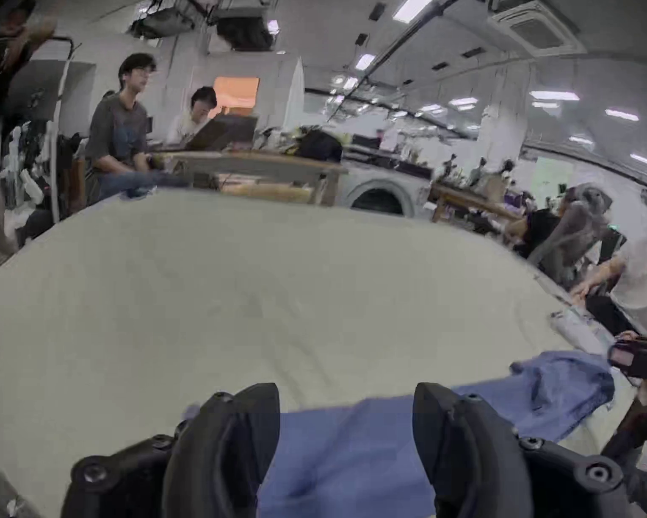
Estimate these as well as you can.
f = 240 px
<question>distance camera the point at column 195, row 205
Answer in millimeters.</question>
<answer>778</answer>
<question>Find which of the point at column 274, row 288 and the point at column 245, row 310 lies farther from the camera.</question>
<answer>point at column 274, row 288</answer>
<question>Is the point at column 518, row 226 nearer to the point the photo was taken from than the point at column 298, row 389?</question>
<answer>Nope</answer>
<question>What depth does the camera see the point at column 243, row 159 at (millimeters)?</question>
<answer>1071</answer>
